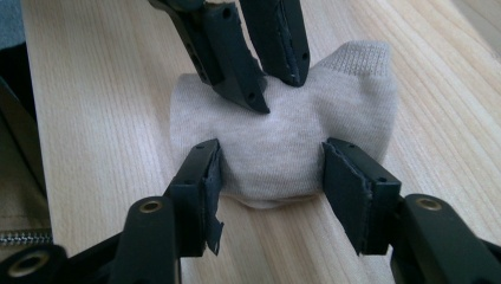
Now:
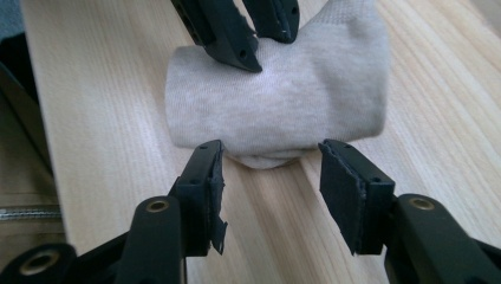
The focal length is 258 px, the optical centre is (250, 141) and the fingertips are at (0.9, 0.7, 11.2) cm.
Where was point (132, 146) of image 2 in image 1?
[133, 171]
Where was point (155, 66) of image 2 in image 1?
[160, 87]
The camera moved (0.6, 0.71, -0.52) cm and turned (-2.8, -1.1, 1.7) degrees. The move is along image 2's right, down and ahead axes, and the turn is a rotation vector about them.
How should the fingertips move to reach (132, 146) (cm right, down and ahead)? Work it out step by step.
Same point in image 1: (133, 171)
Lens distortion: small, but the point shifts too little to triangulate reliably
Depth ~ 12.5 cm
Right of the camera = (x - centre x) * depth / focal length = (132 - 250) * 12.5 / 258 = -5.7 cm
Down from the camera = (y - centre y) * depth / focal length = (146 - 141) * 12.5 / 258 = 0.2 cm
Offset = (right, down, depth) - fingertips = (-5.7, 0.2, 12.5) - (0.9, 0.7, 11.2) = (-6.6, -0.5, 1.3) cm
If I closed now, would that point be between the fingertips? no
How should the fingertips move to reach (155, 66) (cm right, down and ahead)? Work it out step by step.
Same point in image 1: (160, 87)
Lens distortion: small
With the camera's turn undone = (160, 87) rotated by (2.8, 1.1, -1.7) degrees = (163, 77)
Shift in y = 77 - 66 = 11 px
Pixels from centre = 77 - 141 = -64 px
Depth = (focal length * move down - pixels from centre * move ahead) / shift = (258 * 0.71 - (-64) * (-0.52)) / 11 = (183.18 - 33.28) / 11 = 149.9 / 11 = 13.6 cm
Right of the camera = (x - centre x) * depth / focal length = (155 - 250) * 13.6 / 258 = -5.0 cm
Down from the camera = (y - centre y) * depth / focal length = (66 - 141) * 13.6 / 258 = -4.0 cm
Offset = (right, down, depth) - fingertips = (-5.0, -4.0, 13.6) - (0.9, 0.7, 11.2) = (-5.9, -4.7, 2.4) cm
If I closed now, would that point be between the fingertips? no
